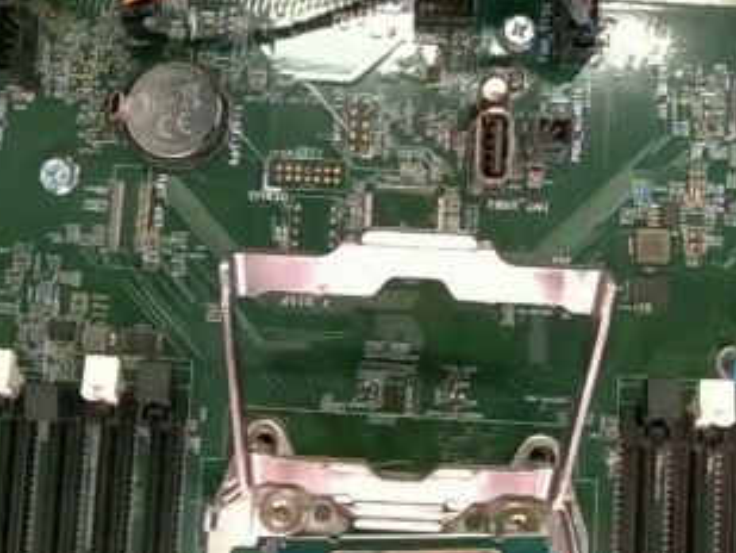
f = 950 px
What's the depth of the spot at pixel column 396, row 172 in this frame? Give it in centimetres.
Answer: 19.5 cm
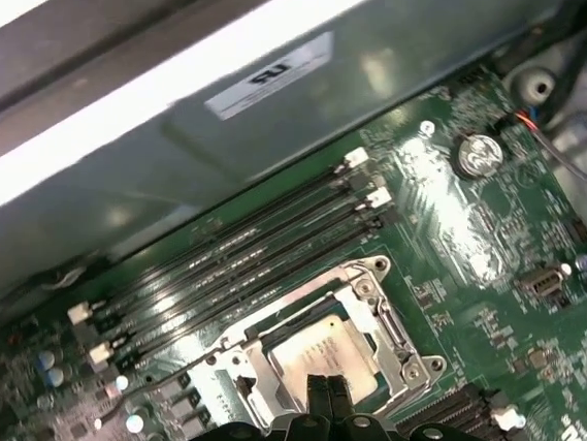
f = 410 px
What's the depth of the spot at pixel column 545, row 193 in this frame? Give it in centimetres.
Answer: 19.6 cm
